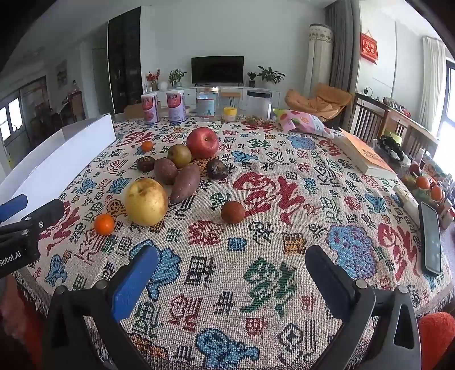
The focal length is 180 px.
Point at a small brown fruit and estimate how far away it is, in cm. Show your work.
Pixel: (232, 212)
Edges: (220, 212), (245, 212)
Size in the image = 245 - 220 = 25 px
Actual size ≈ 3.2 cm
Depth = focal length * actual size / size in the image = 180 * 3.2 / 25 = 23.0 cm
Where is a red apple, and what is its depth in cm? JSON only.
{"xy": [202, 142], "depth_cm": 33.0}
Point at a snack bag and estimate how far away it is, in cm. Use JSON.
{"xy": [306, 122], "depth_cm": 49.2}
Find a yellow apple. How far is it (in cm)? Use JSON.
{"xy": [146, 201], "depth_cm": 20.0}
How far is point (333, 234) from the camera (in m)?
0.22
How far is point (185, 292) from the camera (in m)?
0.16
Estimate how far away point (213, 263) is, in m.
0.19
